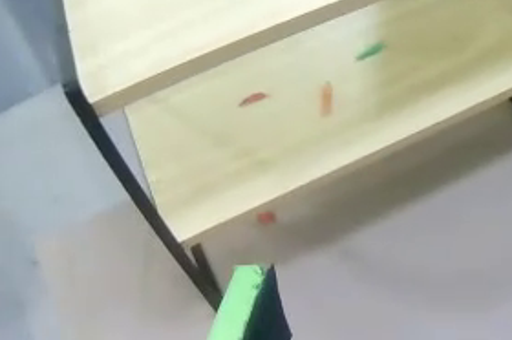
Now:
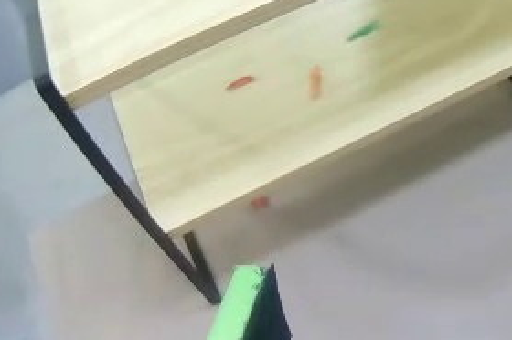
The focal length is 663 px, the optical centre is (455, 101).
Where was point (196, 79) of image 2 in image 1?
[209, 95]
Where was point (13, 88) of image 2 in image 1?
[16, 105]
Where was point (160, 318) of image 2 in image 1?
[167, 329]
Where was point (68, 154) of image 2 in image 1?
[68, 172]
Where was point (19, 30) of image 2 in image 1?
[20, 48]
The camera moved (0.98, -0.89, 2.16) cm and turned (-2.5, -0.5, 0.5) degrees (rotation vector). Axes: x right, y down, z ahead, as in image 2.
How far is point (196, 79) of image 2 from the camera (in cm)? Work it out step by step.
In image 1: (209, 95)
Lens distortion: too large to triangulate
Depth ≈ 55.4 cm
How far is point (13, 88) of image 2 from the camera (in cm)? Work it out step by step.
In image 1: (16, 105)
Lens distortion: too large to triangulate
Depth ≈ 169.3 cm
